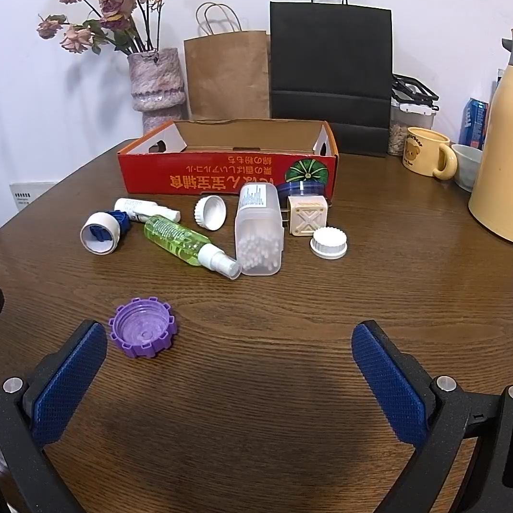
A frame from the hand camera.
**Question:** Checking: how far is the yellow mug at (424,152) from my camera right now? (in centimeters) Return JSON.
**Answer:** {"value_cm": 45.3}

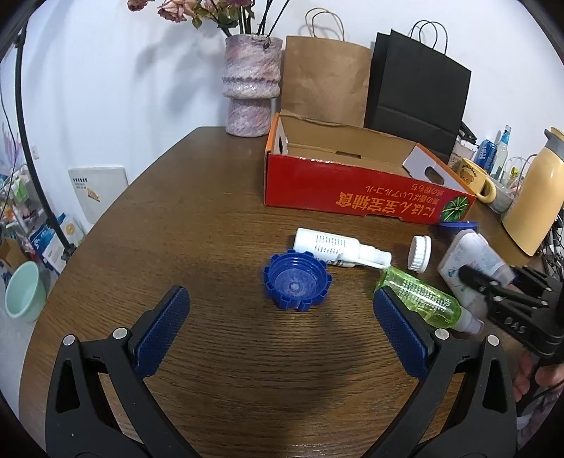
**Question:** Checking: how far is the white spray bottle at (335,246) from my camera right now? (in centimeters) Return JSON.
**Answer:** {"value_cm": 18.7}

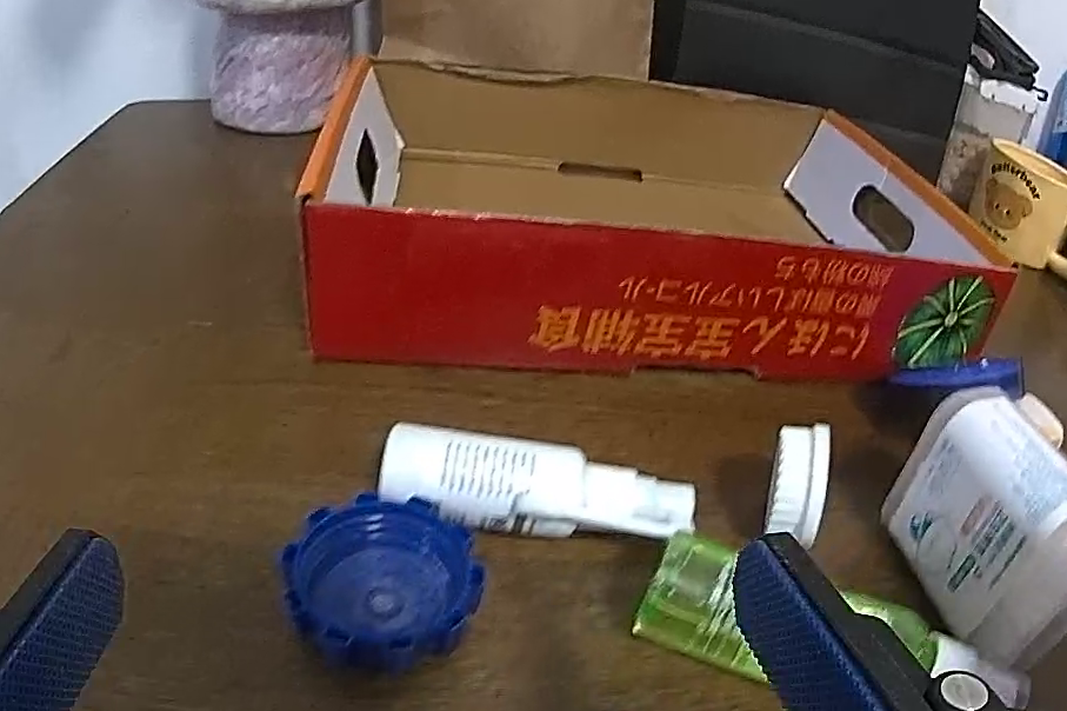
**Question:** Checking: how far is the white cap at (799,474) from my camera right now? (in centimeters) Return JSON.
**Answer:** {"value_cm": 20.0}

